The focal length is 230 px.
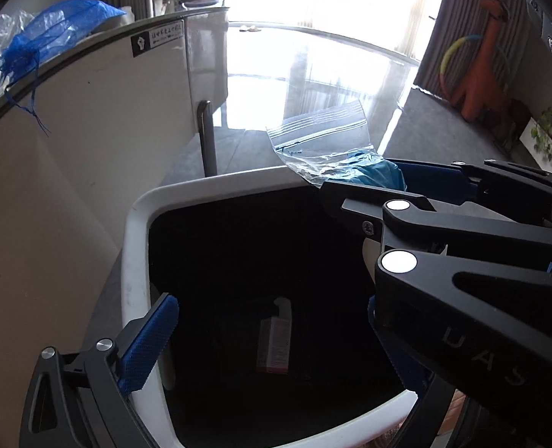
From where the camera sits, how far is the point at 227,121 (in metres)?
0.743

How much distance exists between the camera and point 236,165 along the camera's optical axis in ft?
1.966

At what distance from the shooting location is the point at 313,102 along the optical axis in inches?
35.74

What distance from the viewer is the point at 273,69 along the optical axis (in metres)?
1.187

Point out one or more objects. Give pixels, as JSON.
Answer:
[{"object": "small white box", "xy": [275, 344]}]

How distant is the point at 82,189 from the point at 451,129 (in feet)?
5.330

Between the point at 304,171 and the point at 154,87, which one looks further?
the point at 154,87

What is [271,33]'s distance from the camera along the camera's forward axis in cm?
223.4

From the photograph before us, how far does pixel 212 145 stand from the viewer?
458 mm

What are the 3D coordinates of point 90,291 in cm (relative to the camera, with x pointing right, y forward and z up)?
(-20.6, 19.2, -7.3)

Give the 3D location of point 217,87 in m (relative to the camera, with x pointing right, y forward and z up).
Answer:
(-0.120, 0.414, 0.285)

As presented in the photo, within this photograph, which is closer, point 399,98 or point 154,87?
point 154,87

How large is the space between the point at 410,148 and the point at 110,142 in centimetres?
93.6

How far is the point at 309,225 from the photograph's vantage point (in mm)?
214

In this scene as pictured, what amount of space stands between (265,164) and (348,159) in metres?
0.515

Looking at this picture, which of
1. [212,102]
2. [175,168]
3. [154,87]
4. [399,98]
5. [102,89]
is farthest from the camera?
[399,98]

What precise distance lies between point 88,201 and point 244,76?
118.5cm

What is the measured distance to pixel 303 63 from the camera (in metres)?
1.337
